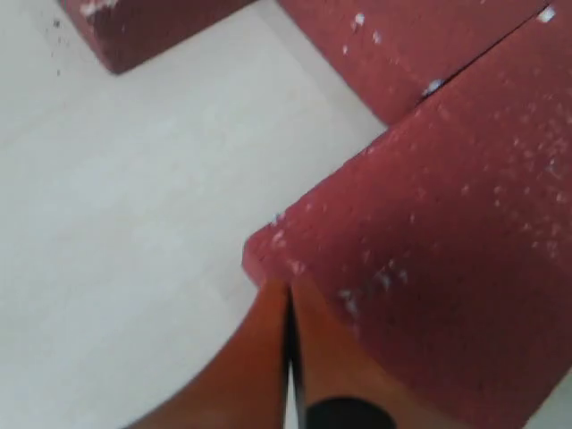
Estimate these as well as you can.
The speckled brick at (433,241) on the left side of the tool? no
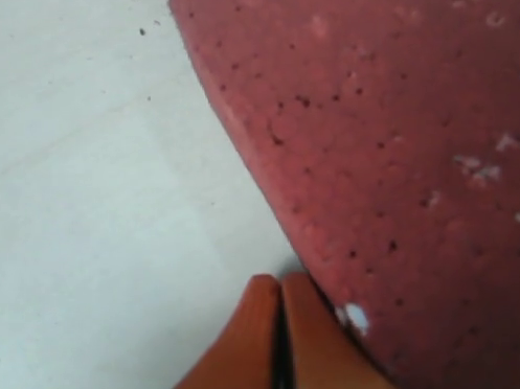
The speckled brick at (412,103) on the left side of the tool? no
